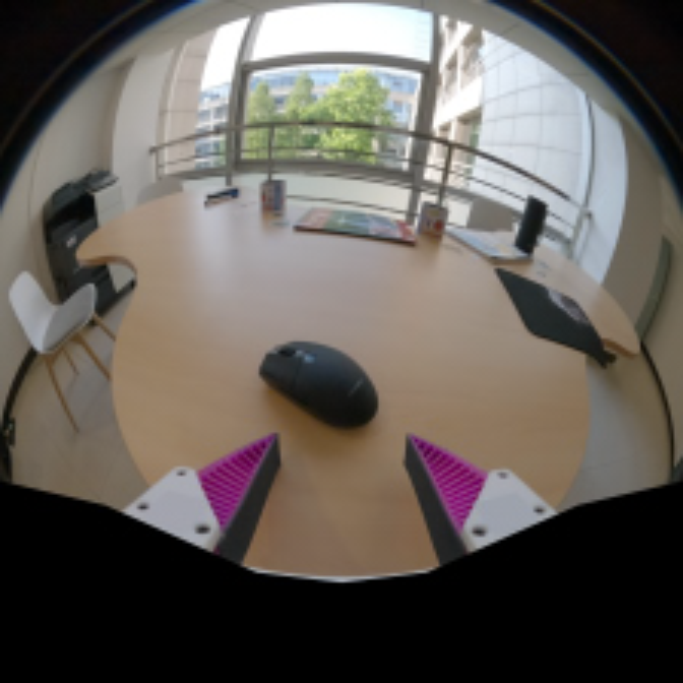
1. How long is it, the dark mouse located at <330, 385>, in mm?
About 103 mm, I think.
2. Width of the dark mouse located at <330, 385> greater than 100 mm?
No
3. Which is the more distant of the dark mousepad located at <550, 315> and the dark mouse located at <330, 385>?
The dark mousepad is deeper.
